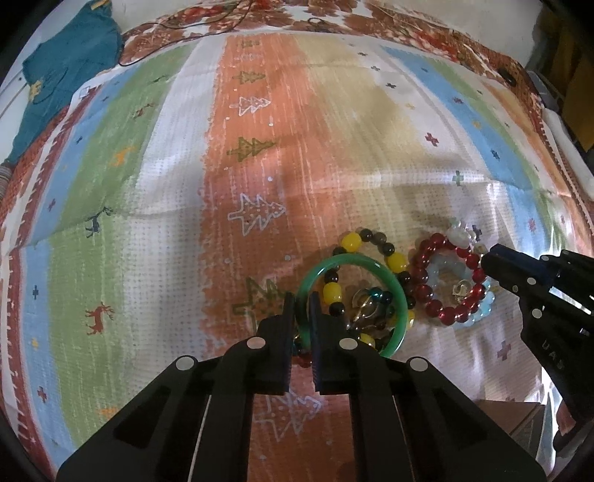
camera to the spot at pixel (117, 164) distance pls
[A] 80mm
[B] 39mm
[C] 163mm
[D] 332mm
[C]
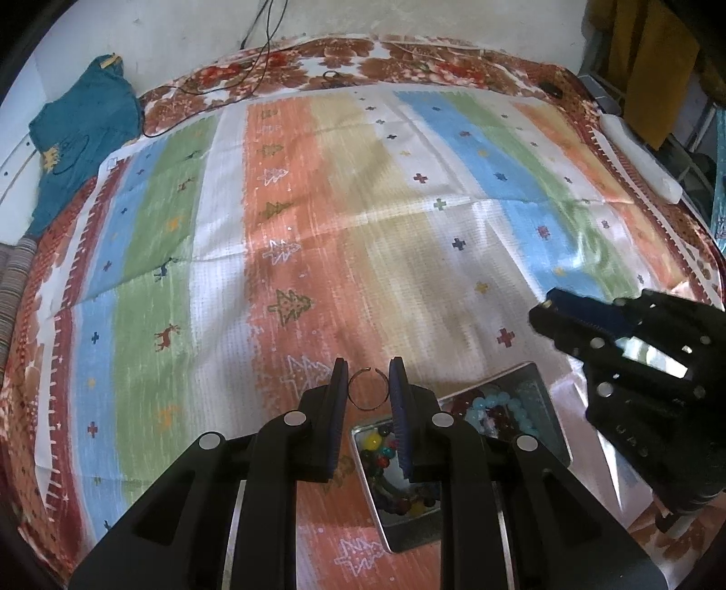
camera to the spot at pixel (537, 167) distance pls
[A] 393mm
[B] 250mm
[A]
